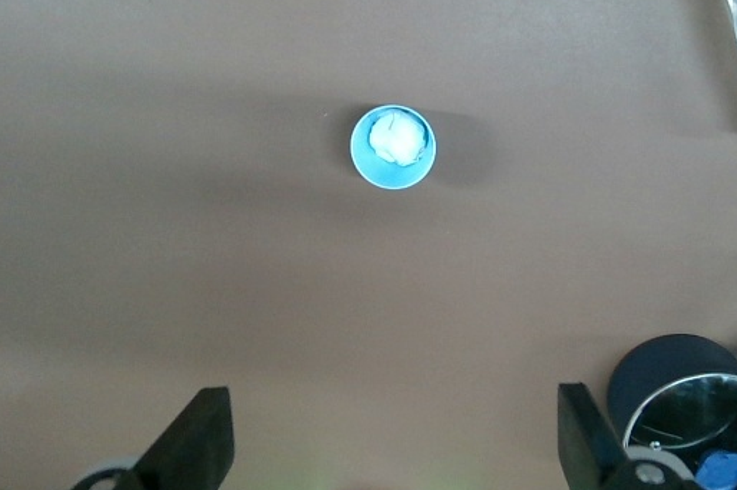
Query: How far sideways, vertically and forward or back is the blue cup seen at column 383, row 172 from the tool tip?
A: left: 34 millimetres, then up: 33 millimetres, then forward: 379 millimetres
B: right: 34 millimetres, then up: 33 millimetres, then forward: 379 millimetres
C: right: 34 millimetres, then down: 33 millimetres, then forward: 379 millimetres
D: left: 34 millimetres, then down: 33 millimetres, then forward: 379 millimetres
Result: A
